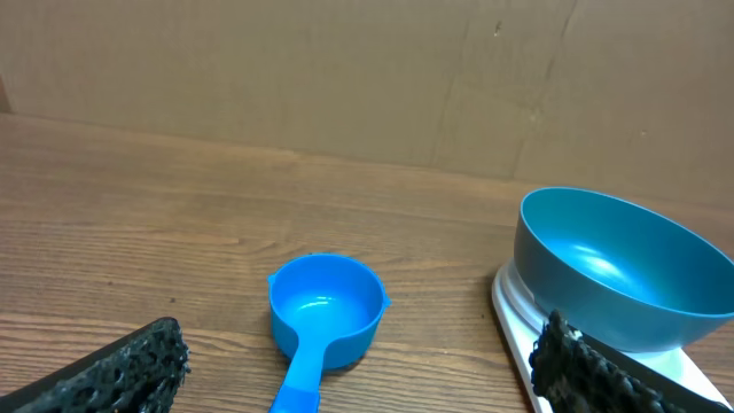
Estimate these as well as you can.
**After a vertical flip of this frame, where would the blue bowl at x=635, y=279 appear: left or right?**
right

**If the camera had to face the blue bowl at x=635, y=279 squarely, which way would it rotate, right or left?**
right

